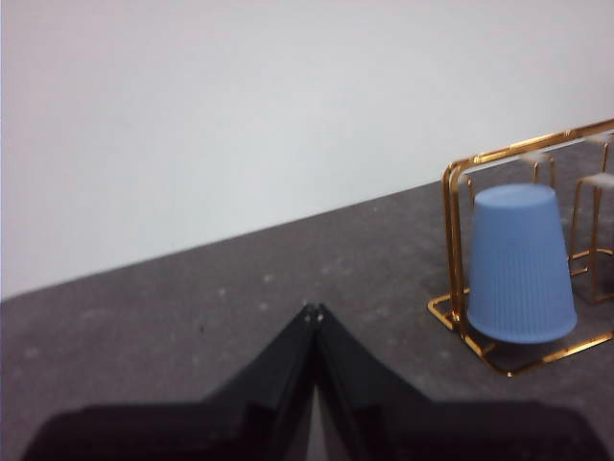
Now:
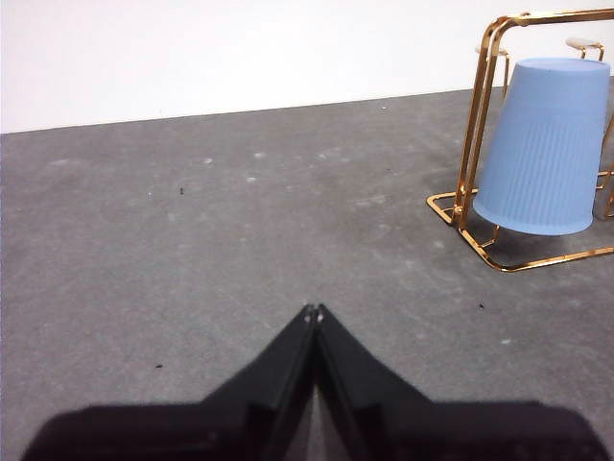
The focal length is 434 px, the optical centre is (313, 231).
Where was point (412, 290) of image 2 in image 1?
hidden
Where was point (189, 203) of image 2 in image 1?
[210, 341]
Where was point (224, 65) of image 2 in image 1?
[226, 196]
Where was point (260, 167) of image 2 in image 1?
[270, 291]
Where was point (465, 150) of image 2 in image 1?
[450, 265]
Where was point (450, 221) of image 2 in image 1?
[451, 327]
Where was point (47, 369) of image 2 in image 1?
out of view
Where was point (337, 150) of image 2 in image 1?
[338, 262]
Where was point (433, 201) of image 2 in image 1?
[433, 306]
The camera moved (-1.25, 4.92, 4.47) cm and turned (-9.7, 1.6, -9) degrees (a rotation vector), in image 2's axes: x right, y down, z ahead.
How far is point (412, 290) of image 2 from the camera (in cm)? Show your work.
Same point in image 1: hidden, so can't triangulate
Depth by eye ≈ 32.8 cm
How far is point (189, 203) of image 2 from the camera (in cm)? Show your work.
Same point in image 1: (210, 341)
Lens distortion: small
Without the rotation = (210, 341) rotated by (9.7, -1.6, 9) degrees = (190, 248)
Shift in y = 248 - 203 = 45 px
Pixels from centre = 248 - 231 = 17 px
Depth = (focal length * move down - pixels from centre * move ahead) / shift = (434 * 4.92 - 17 * 4.47) / 45 = (2135.28 - 75.99) / 45 = 2059.29 / 45 = 45.8 cm
